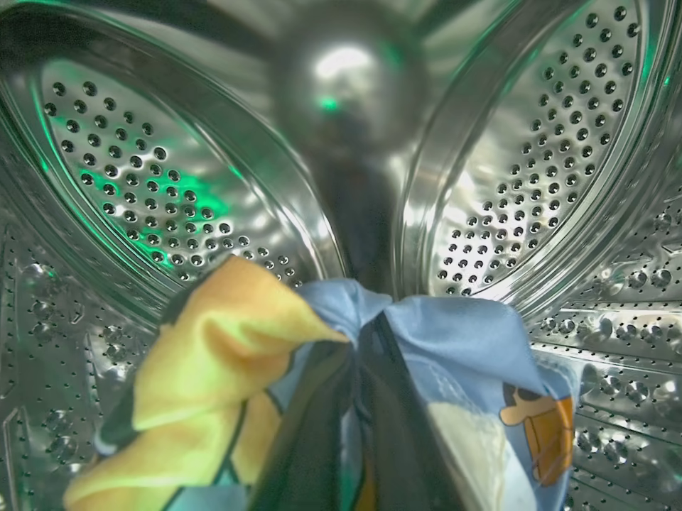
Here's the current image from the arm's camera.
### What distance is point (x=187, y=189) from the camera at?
29.1 centimeters

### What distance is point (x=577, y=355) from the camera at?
26.8 centimeters

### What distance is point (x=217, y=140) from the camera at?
26.8 centimeters

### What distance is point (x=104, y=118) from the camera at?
26.6 centimeters

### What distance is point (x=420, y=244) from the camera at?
29.0 centimeters

